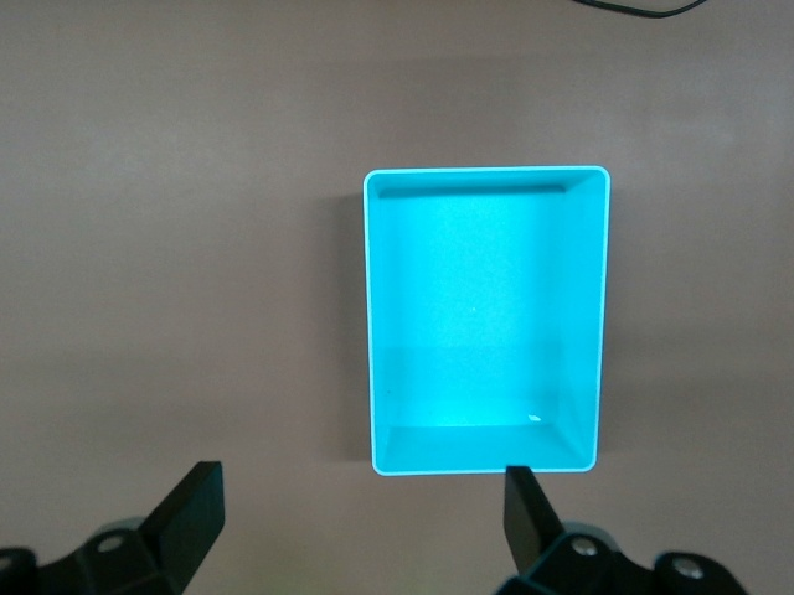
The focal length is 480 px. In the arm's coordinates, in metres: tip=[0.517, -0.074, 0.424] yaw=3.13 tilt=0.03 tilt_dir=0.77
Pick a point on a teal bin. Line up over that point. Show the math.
Teal bin: pixel (486, 257)
Spot straight below the gripper: (394, 302)
Offset right in the picture ≈ 0.109 m
Offset up in the picture ≈ 0.053 m
Picture right, in the arm's axes = (cos(yaw), sin(yaw)) = (cos(3.13), sin(3.13)) = (-1.000, 0.012)
Picture up, in the arm's axes = (-sin(yaw), cos(yaw)) = (-0.012, -1.000)
Move = offset right · picture right + offset up · picture up = 0.109 · (-1.000, 0.012) + 0.053 · (-0.012, -1.000) = (-0.110, -0.052) m
Goal = tip + move = (0.517, -0.074) + (-0.110, -0.052) = (0.407, -0.126) m
Distance to move = √((-0.110)² + (-0.052)²) = 0.122 m
Lined up already (within 0.02 m)? 0.122 ≥ 0.02, so no
